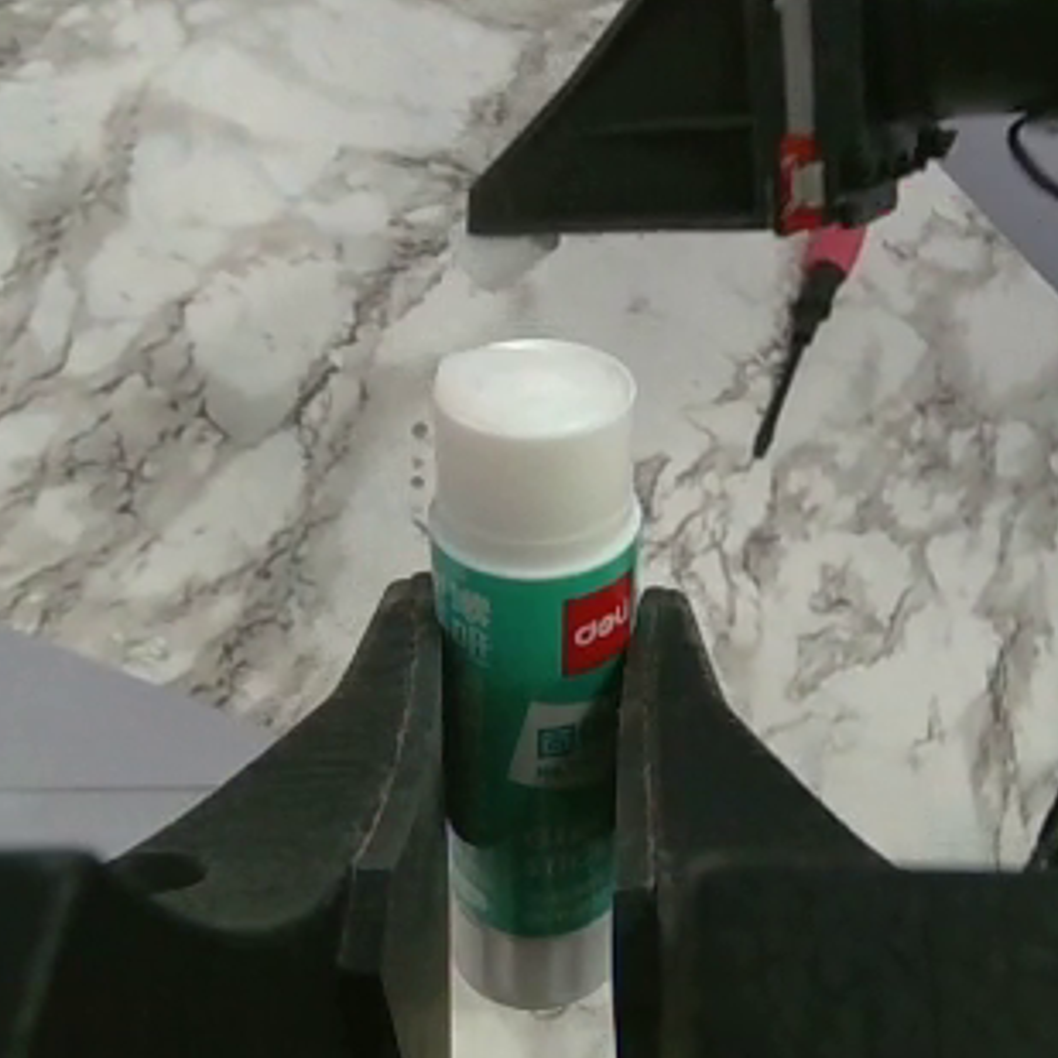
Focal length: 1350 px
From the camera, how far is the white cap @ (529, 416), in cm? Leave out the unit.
11.2

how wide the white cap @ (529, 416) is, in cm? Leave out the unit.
1.6

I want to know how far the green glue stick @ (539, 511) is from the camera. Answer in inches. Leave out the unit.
4.5

